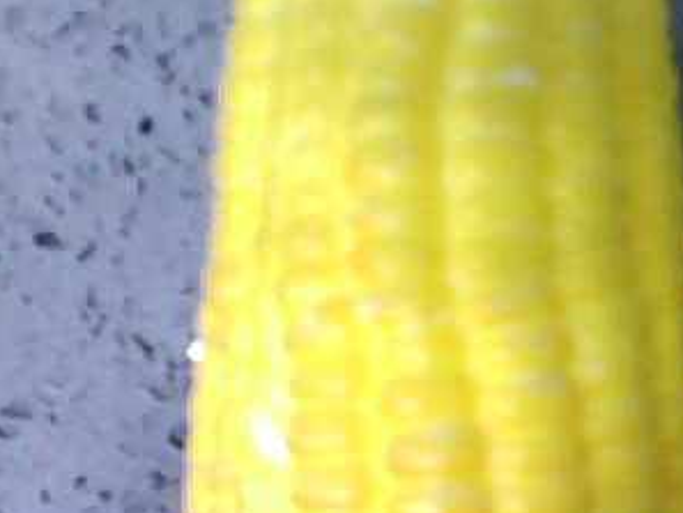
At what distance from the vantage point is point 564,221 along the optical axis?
0.280 ft

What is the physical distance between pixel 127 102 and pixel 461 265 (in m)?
0.065

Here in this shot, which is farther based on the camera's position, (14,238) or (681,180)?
(14,238)

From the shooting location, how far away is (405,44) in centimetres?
8.8

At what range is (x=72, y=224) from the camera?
0.135m

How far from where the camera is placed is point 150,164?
0.135 m

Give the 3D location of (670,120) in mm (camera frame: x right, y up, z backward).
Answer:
(28, 12, -96)

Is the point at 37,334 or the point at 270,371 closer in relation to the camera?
the point at 270,371

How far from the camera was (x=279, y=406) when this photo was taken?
8.4 cm

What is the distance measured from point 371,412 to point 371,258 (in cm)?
1.1

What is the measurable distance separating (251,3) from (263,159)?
1.6 cm

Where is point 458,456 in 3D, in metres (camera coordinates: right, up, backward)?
(0.008, -0.014, -0.080)

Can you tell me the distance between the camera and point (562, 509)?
0.264 feet

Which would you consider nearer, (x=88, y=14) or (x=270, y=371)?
(x=270, y=371)

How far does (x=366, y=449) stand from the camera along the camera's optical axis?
8.2 centimetres

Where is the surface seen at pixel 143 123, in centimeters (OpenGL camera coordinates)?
(-2.3, 1.5, -13.6)

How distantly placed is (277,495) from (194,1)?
7.5 centimetres

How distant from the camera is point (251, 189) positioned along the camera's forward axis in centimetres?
9.3

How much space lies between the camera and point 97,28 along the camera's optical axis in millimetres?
137
